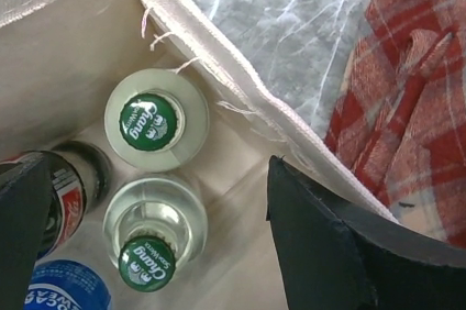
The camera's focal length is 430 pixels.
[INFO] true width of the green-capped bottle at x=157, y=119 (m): 0.06
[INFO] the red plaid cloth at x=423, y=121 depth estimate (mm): 330
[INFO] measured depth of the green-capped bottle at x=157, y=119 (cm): 20
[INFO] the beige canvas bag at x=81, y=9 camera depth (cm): 15
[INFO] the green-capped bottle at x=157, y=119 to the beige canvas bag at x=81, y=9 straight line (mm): 65
